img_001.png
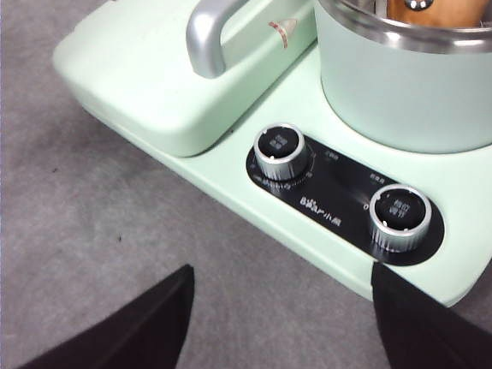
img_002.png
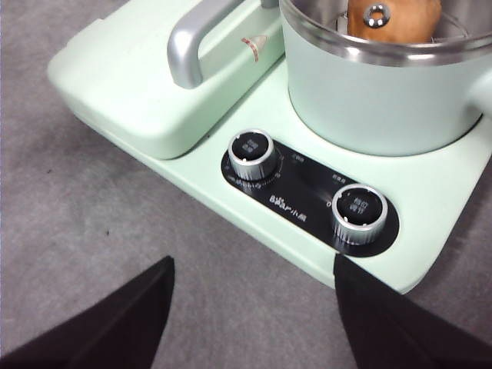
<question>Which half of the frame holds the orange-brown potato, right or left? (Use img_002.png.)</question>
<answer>right</answer>
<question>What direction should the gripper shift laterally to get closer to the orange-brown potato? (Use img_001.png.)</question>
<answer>right</answer>
